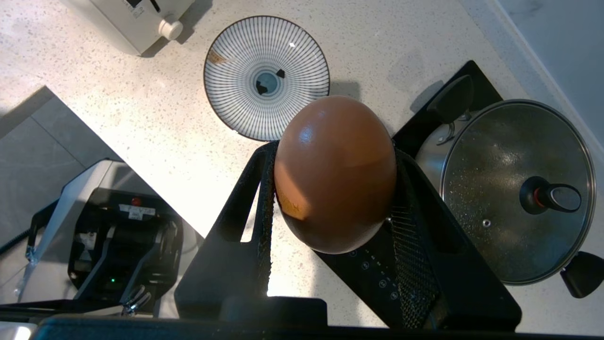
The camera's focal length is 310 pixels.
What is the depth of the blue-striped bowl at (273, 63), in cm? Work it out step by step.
True size ~ 18.3 cm
Edge pixels: (217, 115), (307, 33)
Size in the image = sqrt((307 - 217)**2 + (115 - 33)**2) = 122 px
Depth = focal length * true size / size in the image = 310 * 18.3 / 122 = 46.5 cm
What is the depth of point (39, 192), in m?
1.13
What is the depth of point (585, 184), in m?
0.43
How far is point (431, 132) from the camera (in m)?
0.50
